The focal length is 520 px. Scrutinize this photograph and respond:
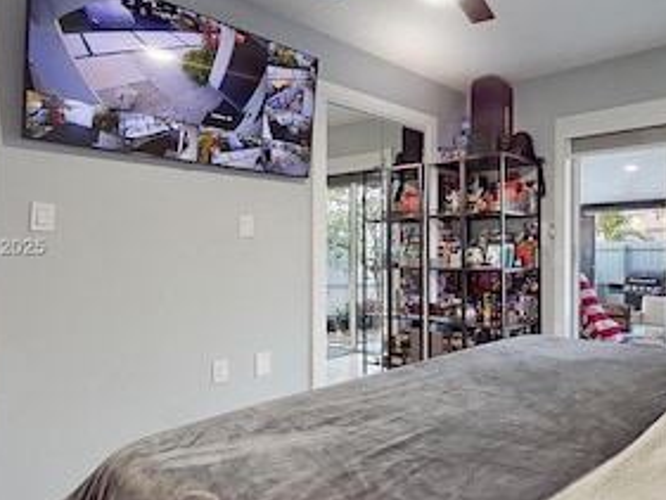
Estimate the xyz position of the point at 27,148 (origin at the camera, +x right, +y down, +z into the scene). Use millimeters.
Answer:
(-1094, -402, 2521)

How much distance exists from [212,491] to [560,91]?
3470 mm

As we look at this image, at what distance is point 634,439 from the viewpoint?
87 centimetres

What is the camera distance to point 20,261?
2.50 metres

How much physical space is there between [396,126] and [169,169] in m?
1.91

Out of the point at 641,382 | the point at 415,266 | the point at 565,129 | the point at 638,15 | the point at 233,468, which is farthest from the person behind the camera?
the point at 415,266

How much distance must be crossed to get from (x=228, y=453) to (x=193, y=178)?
203 cm

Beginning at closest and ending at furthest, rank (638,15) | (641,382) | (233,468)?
(233,468) → (641,382) → (638,15)

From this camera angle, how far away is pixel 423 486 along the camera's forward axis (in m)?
0.80

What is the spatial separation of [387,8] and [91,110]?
58.3 inches

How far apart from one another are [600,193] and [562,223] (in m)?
0.48

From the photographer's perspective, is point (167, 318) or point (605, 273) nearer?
point (167, 318)

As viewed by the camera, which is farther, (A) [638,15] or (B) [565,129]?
(B) [565,129]

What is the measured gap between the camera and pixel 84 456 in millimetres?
2610

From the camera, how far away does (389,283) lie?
427cm

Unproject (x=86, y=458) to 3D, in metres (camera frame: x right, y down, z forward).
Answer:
(-0.93, 0.87, 2.62)

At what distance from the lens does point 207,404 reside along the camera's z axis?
9.62 feet

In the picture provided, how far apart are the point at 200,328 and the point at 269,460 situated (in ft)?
6.55

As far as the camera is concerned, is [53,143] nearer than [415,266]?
Yes

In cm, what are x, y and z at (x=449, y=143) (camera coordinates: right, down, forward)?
(97, -86, 406)

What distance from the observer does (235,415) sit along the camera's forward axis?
129 cm

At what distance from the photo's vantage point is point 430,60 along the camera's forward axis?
3.55 m

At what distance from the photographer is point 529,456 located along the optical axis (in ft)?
2.84
